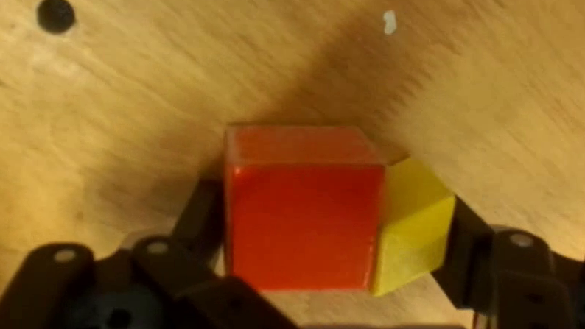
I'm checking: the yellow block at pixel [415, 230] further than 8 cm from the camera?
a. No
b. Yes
b.
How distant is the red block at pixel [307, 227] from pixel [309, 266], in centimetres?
1.2 cm
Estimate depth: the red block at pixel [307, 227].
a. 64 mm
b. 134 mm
b.
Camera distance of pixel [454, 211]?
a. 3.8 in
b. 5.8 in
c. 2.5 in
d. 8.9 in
b.
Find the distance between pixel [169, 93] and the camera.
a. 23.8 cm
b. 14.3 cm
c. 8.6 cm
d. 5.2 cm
b.
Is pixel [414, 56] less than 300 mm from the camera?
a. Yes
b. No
a.
